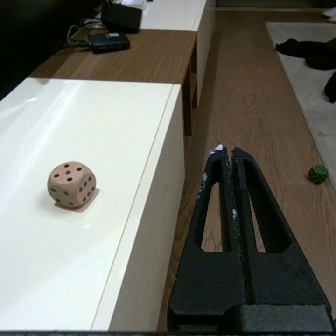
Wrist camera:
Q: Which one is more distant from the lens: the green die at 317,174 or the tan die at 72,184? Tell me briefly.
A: I'd go with the green die.
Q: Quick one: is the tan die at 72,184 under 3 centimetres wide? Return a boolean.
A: false
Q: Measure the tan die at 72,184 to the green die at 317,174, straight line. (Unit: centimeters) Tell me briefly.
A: Somewhere around 83.3 centimetres.
